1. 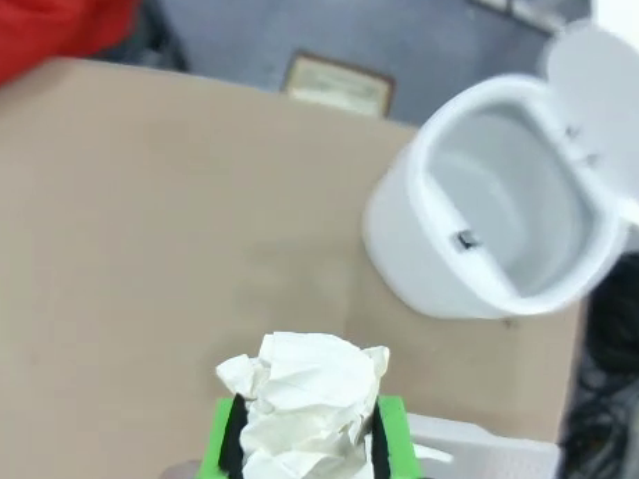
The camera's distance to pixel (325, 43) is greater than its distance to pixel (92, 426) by 1.03 meters.
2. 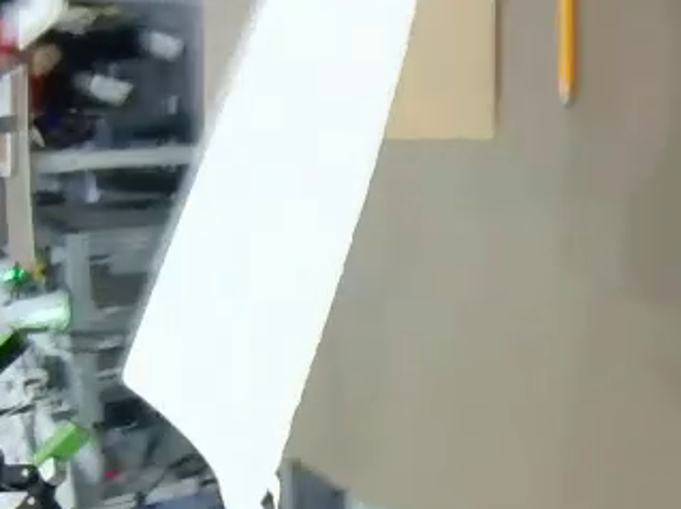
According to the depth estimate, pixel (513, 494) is 0.51 meters from the camera.
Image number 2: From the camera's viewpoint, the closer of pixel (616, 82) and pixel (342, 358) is pixel (616, 82).
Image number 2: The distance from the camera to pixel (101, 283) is 2.42 meters.
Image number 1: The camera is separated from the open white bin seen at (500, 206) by 0.40 meters.
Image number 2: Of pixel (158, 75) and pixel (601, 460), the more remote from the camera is pixel (158, 75).
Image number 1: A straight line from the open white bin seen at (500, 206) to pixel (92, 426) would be 0.38 meters long.
